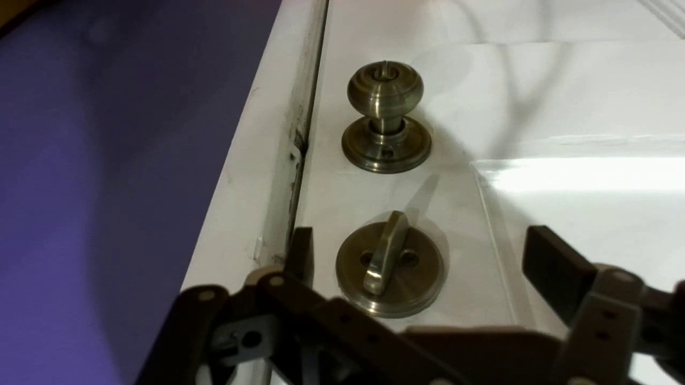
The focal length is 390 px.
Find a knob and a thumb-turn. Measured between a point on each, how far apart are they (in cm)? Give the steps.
Knob: at (385, 99), depth: about 25.7 cm
Thumb-turn: at (388, 253), depth: about 20.5 cm
Gap in the image plane: about 9.3 cm
Depth gap = 25.7 - 20.5 = 5.2 cm
Distance = sqrt(gap in the image plane^2 + depth gap^2) = sqrt(9.3^2 + 5.2^2) = 10.7 cm
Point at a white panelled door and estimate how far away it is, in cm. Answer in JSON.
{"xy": [615, 214], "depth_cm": 27.4}
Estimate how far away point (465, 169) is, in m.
0.284
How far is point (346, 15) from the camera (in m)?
0.474
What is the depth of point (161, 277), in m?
0.232
